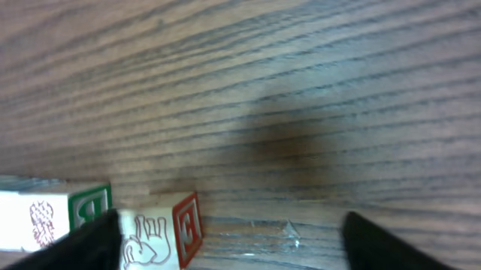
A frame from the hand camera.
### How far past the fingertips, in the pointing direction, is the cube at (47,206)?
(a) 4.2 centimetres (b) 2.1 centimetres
(b) 2.1 centimetres

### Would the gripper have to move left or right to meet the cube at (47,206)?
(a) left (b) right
(a) left

